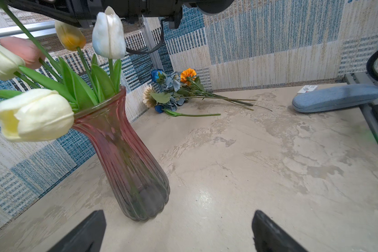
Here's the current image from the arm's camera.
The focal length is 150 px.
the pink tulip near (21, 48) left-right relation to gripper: Left.
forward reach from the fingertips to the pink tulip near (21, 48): 151 millimetres.
